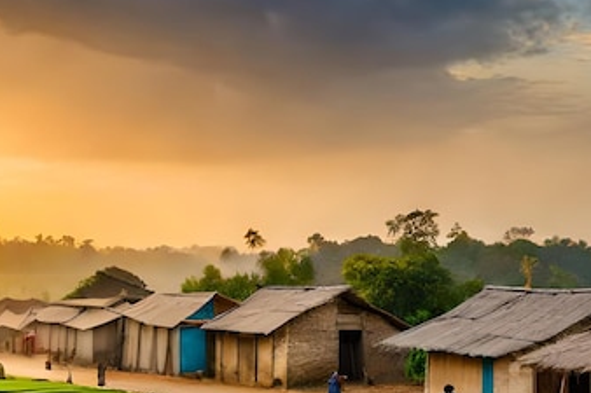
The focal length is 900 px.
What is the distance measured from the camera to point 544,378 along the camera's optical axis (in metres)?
30.6

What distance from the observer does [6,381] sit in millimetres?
55237

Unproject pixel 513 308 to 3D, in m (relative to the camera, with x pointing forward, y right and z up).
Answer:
(36.13, 8.55, -4.44)

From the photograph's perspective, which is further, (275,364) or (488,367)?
(275,364)

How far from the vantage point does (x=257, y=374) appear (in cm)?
5761

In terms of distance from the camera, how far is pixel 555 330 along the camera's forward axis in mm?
31639

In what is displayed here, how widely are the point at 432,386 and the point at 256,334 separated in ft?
74.4

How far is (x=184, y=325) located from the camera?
64.9m

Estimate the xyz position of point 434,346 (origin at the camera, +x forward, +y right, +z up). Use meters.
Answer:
(34.37, 5.24, -5.71)

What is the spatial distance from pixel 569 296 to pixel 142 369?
42.5 meters

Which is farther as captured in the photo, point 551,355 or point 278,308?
point 278,308

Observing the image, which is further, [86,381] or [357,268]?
[357,268]

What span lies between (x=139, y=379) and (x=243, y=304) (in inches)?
369

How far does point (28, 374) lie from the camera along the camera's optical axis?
2651 inches

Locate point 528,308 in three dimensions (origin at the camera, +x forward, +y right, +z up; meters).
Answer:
(35.35, 8.95, -4.34)

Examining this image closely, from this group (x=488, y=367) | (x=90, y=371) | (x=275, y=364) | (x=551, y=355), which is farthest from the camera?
(x=90, y=371)

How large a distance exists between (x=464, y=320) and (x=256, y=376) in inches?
938

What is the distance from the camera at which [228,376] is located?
60.8 m

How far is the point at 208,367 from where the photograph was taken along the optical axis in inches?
2539

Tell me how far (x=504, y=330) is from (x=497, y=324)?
1.20 m

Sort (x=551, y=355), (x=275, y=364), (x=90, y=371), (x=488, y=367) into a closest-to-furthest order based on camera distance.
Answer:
(x=551, y=355)
(x=488, y=367)
(x=275, y=364)
(x=90, y=371)

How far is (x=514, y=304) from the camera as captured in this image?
36522 millimetres

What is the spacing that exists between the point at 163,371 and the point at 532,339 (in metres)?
40.5
